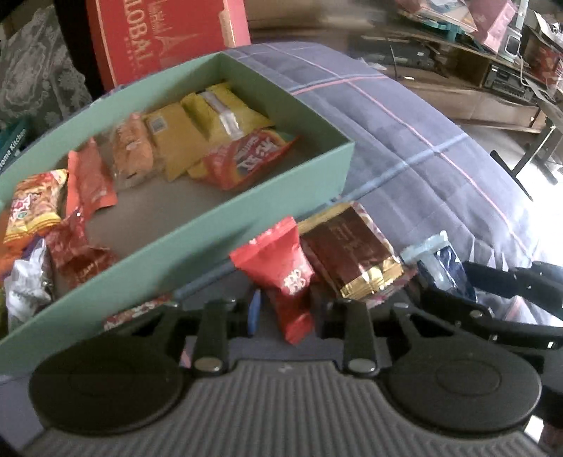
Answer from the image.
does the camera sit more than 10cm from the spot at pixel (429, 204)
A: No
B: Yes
B
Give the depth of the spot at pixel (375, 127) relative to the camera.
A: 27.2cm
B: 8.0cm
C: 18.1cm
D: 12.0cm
A
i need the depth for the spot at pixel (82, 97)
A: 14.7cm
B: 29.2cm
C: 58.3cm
C
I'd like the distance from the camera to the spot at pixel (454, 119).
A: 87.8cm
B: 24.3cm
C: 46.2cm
A
